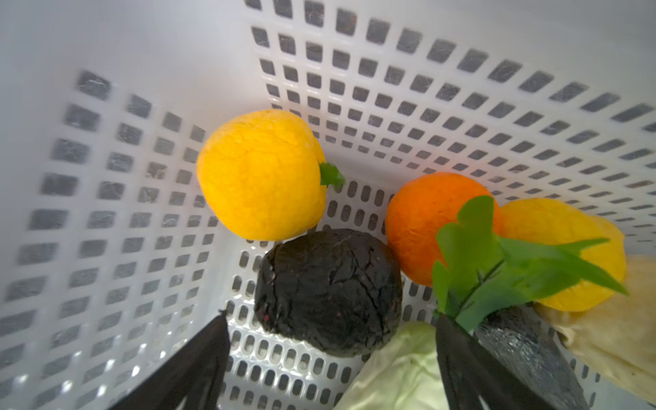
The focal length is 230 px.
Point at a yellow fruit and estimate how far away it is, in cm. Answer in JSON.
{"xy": [259, 173], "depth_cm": 9.6}
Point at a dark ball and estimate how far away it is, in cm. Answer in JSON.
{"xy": [326, 284], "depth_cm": 10.1}
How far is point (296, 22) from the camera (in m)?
0.078
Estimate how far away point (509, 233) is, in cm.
11.6
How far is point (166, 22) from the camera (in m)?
0.082
